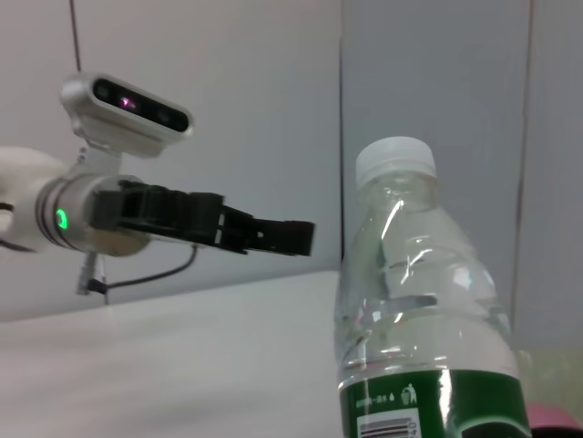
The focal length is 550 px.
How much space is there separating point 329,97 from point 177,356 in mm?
480

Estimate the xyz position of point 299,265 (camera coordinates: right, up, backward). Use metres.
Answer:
(0.003, -0.078, -0.953)

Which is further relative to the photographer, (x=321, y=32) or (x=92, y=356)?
(x=321, y=32)

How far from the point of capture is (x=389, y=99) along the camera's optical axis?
0.79 metres

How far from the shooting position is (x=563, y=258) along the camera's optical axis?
54.9cm

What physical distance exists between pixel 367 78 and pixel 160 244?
402mm

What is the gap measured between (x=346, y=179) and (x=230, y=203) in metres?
0.20

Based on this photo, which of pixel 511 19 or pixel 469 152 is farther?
pixel 469 152

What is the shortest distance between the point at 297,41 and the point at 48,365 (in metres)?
0.57

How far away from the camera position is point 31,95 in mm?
724

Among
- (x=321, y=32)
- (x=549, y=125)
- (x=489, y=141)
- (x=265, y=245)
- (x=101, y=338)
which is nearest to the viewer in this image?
(x=265, y=245)

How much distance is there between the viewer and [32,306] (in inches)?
30.99

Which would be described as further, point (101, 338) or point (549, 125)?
point (101, 338)

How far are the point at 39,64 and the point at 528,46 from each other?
1.929 ft

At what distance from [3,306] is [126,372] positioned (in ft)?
0.88

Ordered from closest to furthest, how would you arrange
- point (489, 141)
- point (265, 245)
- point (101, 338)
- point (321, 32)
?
point (265, 245) < point (489, 141) < point (101, 338) < point (321, 32)

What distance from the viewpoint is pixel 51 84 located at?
0.73 m

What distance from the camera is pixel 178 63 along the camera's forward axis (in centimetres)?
79.0

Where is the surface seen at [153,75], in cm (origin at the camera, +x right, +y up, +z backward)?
(-20.3, 20.3, -78.0)

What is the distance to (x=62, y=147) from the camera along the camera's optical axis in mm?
753

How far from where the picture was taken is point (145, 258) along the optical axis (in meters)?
0.84

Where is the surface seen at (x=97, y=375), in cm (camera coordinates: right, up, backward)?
(-22.1, -17.1, -61.4)

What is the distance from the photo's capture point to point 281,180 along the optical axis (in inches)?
35.48
